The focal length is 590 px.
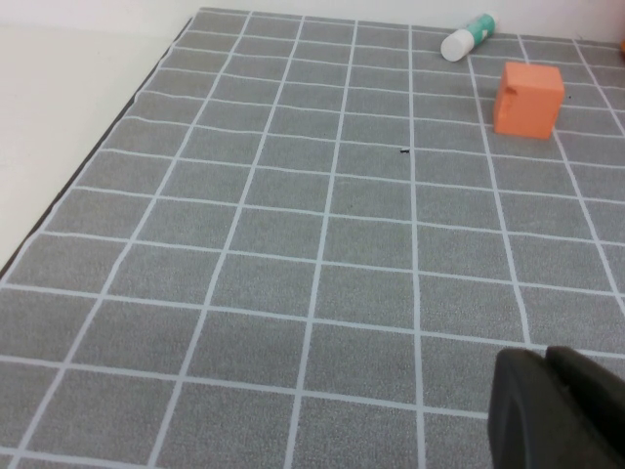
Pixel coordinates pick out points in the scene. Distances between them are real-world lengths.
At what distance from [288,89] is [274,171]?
0.110 metres

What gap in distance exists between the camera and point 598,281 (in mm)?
305

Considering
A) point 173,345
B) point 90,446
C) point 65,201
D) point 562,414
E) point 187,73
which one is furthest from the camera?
point 187,73

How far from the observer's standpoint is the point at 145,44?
22.17 inches

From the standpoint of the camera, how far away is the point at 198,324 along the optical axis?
275 millimetres

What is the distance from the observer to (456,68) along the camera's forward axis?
1.601 ft

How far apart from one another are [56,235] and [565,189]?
0.299 m

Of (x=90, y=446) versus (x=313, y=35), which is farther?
(x=313, y=35)

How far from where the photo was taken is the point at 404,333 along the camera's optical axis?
0.902ft

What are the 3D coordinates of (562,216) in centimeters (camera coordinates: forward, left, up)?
(34.5, -14.8, 1.5)

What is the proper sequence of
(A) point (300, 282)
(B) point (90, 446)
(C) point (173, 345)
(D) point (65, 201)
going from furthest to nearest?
(D) point (65, 201)
(A) point (300, 282)
(C) point (173, 345)
(B) point (90, 446)

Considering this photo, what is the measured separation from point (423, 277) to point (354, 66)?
24.5 cm

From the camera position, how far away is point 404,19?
55.2cm

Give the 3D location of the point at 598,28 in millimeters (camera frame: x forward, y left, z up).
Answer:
(537, -261, 193)

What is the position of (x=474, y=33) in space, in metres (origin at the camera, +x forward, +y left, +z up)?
(0.502, -0.140, 0.176)

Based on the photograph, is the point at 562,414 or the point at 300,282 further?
the point at 300,282

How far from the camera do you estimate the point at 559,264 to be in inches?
12.38

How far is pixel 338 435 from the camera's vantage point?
235 mm

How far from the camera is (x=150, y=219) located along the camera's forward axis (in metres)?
0.331

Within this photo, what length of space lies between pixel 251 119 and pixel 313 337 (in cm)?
20.0

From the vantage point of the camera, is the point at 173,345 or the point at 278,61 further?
the point at 278,61

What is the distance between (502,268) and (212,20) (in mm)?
374

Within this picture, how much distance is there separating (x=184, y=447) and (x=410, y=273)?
14.2 cm
